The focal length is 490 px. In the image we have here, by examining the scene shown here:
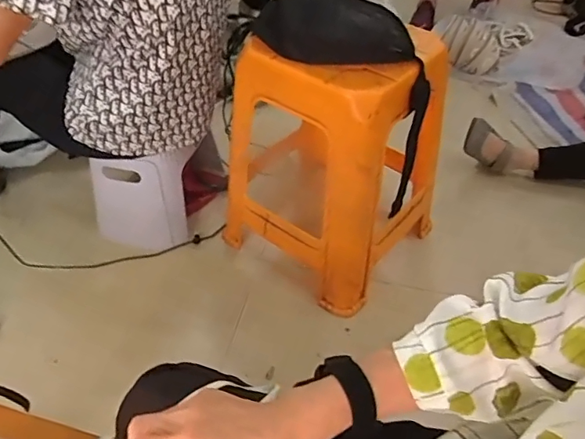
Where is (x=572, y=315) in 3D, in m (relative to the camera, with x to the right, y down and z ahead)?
(0.188, 0.064, 0.330)

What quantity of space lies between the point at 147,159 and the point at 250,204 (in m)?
0.230

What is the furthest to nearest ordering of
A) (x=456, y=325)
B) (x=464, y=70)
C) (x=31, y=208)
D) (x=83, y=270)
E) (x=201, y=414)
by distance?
(x=464, y=70) → (x=31, y=208) → (x=83, y=270) → (x=456, y=325) → (x=201, y=414)

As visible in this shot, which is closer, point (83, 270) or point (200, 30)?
point (200, 30)

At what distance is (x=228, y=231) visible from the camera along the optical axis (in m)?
1.159

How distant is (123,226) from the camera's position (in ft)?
3.714

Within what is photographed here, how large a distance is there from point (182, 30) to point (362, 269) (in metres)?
0.546

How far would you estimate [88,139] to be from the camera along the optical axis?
0.922 meters

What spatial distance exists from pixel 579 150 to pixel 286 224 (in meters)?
0.827

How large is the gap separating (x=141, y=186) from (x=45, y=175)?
41.6cm

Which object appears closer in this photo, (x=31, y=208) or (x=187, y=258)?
(x=187, y=258)

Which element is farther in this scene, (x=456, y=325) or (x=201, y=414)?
(x=456, y=325)

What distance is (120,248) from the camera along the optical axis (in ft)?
3.850

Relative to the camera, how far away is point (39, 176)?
1.304 metres

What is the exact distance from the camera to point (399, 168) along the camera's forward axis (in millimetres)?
1207

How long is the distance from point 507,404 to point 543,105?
1437 millimetres

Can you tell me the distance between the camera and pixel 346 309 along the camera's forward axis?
102.6cm

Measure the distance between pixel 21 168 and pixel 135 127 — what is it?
599 millimetres

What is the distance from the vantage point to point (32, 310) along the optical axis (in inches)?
39.70

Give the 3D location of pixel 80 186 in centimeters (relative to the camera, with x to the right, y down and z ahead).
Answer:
(-55.6, -8.5, 129.3)

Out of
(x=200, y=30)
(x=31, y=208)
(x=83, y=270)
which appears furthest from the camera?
(x=31, y=208)

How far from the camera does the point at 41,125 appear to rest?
0.991 meters

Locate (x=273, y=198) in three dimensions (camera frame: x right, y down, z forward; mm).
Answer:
(-49, -54, 1286)
